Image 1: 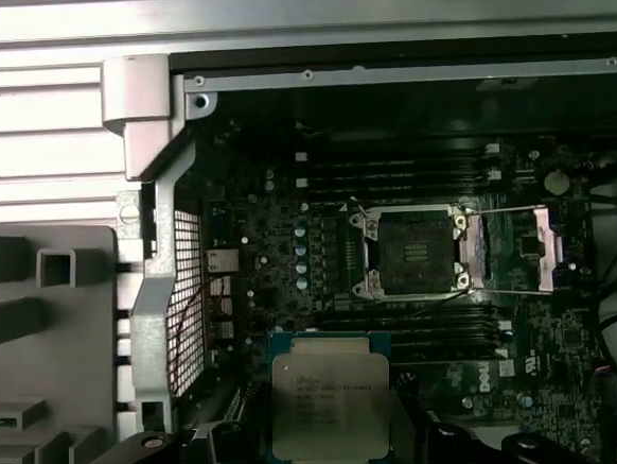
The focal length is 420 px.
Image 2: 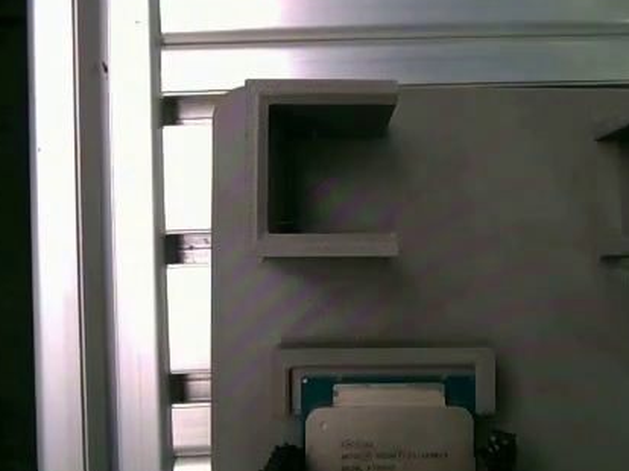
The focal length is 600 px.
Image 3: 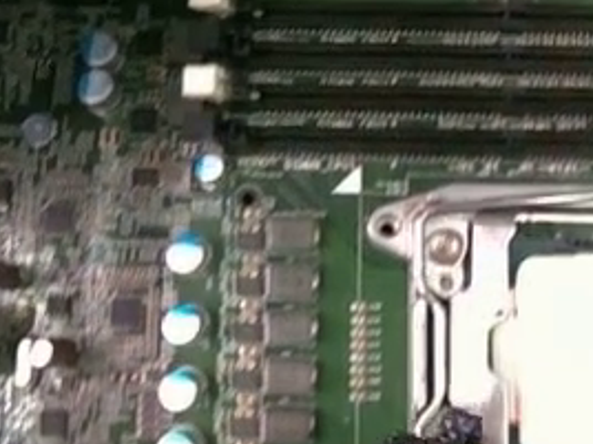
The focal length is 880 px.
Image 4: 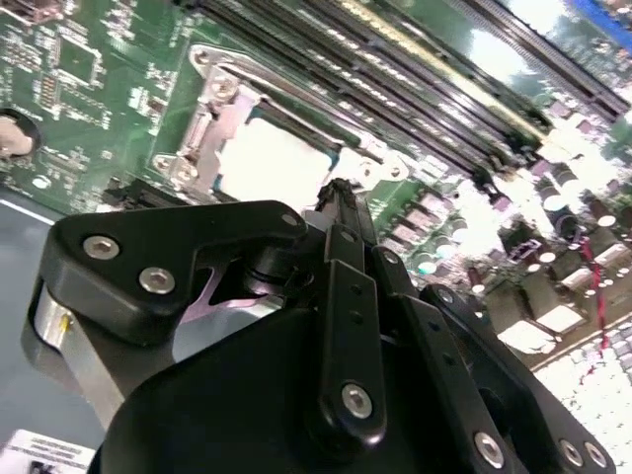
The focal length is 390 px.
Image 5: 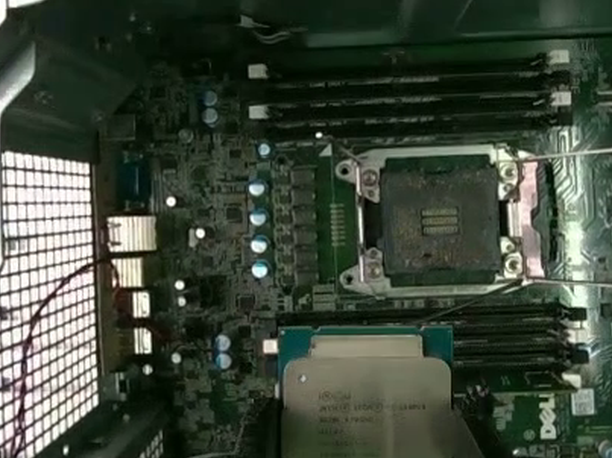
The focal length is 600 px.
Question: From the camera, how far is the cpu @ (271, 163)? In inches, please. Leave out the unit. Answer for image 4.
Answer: 6.8

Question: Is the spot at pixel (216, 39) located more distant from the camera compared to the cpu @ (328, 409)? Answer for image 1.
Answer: Yes.

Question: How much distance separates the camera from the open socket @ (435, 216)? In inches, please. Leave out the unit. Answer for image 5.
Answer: 12.0

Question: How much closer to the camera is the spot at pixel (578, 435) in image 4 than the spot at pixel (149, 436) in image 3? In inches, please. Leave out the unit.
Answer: 4.5

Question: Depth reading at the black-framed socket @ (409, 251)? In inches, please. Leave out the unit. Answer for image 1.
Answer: 13.2

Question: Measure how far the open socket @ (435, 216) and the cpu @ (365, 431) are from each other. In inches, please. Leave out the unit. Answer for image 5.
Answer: 6.6

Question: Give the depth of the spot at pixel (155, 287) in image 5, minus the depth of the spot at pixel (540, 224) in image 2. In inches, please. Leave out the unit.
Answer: 5.9

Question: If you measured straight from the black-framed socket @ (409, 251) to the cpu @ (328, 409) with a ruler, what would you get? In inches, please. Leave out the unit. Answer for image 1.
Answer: 8.1

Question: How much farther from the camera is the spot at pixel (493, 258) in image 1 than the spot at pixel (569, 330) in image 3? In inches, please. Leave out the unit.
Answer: 5.8

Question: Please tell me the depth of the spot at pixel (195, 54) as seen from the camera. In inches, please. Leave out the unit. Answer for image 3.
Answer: 7.7

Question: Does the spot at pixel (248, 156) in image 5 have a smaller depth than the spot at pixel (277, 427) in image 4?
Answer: No.

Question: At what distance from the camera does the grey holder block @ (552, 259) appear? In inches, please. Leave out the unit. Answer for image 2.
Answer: 6.5

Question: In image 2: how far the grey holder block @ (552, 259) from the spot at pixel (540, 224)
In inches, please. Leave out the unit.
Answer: 0.4

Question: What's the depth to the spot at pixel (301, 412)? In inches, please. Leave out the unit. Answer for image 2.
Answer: 6.1

